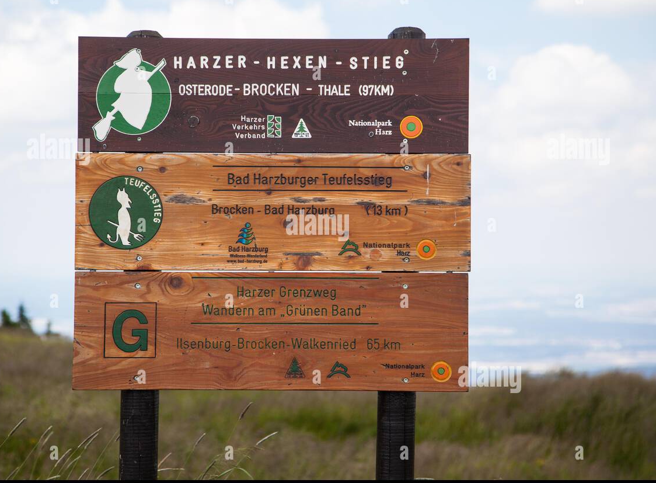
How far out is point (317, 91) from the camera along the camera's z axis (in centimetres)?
428

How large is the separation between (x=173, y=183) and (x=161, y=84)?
2.47 ft

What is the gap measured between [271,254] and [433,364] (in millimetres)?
1447

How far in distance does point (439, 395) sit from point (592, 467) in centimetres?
277

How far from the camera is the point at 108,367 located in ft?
13.4

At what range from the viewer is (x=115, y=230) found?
413 centimetres

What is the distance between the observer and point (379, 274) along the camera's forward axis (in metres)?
4.20

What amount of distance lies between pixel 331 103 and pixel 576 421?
7.00 m

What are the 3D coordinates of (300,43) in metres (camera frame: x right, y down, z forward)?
(-0.20, -1.49, 4.29)

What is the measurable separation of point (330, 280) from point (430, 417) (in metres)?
5.81

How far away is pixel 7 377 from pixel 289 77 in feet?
28.0

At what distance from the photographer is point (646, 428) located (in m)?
8.36

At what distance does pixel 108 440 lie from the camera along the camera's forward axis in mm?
7834

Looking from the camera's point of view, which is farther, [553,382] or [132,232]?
[553,382]

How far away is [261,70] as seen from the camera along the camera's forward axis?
428cm

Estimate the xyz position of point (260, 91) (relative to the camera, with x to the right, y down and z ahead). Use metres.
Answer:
(-0.51, -1.13, 4.27)

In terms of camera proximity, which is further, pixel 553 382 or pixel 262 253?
pixel 553 382

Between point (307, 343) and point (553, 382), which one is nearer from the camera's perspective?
point (307, 343)

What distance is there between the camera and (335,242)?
4.20 meters

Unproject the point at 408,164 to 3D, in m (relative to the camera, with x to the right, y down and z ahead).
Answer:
(0.60, -0.57, 4.24)

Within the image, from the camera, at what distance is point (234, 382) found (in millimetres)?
4093
